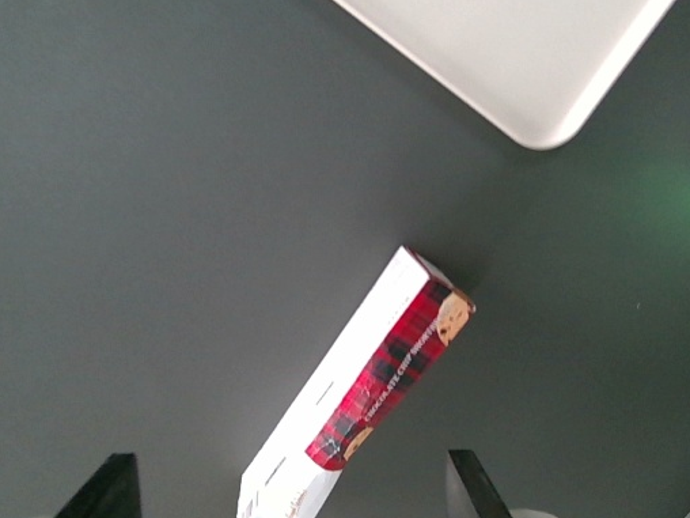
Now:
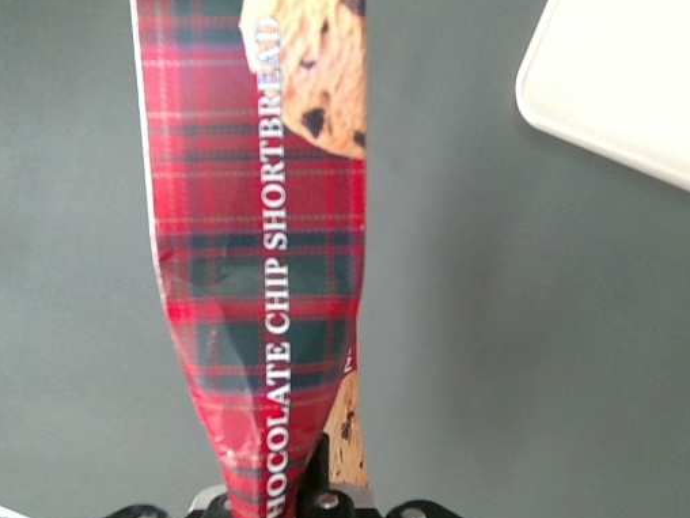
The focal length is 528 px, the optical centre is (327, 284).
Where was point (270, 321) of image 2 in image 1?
moved
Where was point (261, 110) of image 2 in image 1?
moved
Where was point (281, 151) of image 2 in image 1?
moved
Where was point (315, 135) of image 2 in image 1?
moved
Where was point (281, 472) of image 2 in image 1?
moved
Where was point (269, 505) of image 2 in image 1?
moved
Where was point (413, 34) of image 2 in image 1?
out of view
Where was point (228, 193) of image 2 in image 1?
moved
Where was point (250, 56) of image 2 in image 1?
moved
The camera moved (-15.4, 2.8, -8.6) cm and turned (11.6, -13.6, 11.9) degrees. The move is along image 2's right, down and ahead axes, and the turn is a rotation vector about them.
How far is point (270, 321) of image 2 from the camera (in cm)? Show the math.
Same point in image 1: it moved, so can't triangulate
Depth: about 9.4 cm
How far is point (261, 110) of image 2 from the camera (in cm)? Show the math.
Same point in image 1: it moved, so can't triangulate
Depth: about 8.9 cm
